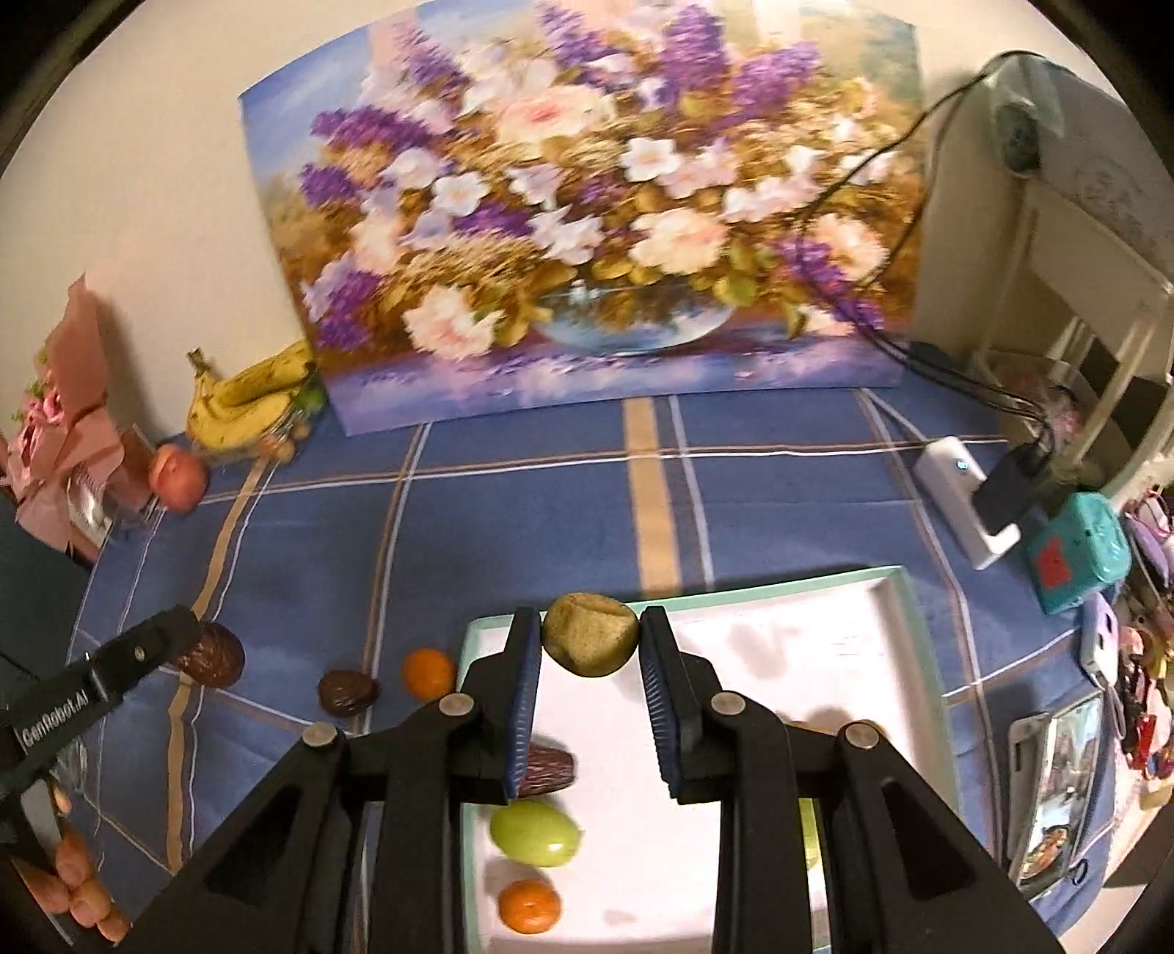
Operator: Which has the shorter real-world length, the yellowish-brown round fruit at pixel 588,630 or the green fruit at pixel 532,833?
A: the yellowish-brown round fruit
B: the green fruit
Robot: A
Operator: What is the camera-frame offset (left/right, up/down, forward/back) of the yellowish-brown round fruit at pixel 588,630 relative to the green fruit at pixel 532,833?
A: 3 centimetres to the right, 14 centimetres down and 7 centimetres back
B: 3 centimetres to the left, 14 centimetres down and 7 centimetres back
C: 3 centimetres to the right, 14 centimetres up and 7 centimetres back
D: 3 centimetres to the left, 14 centimetres up and 7 centimetres back
Robot: C
Operator: Against the yellowish-brown round fruit at pixel 588,630 as a reference, what is the depth of the small orange at pixel 430,674 relative to the camera? Pick farther or closer.
A: farther
B: closer
Robot: A
Operator: On screen, is the small orange at pixel 430,674 positioned down or up compared with the green fruit at pixel 532,833?
A: down
B: up
Robot: B
